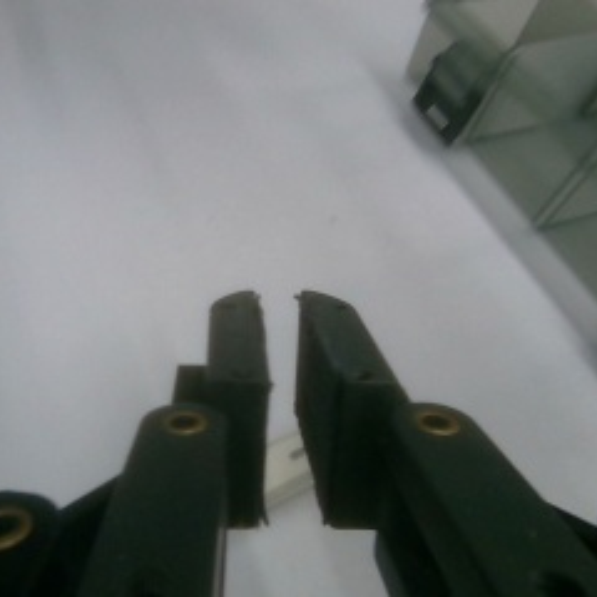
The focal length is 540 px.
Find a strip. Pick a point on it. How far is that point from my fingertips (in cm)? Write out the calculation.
Where the fingertips would meet: at (270, 330), depth ≈ 11.2 cm
Strip: at (287, 468), depth ≈ 14.5 cm
Forward = object depth - fingertip depth = 14.5 - 11.2 = 3.3 cm
Right of the fingertips ≈ 0.7 cm
Down from the fingertips ≈ 3.9 cm
Distance = √(forward² + right² + down²) = √(3.3² + 0.7² + 3.9²) = 5.2 cm
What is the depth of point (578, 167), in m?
0.175
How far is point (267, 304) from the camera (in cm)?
17.4
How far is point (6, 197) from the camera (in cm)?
18.7
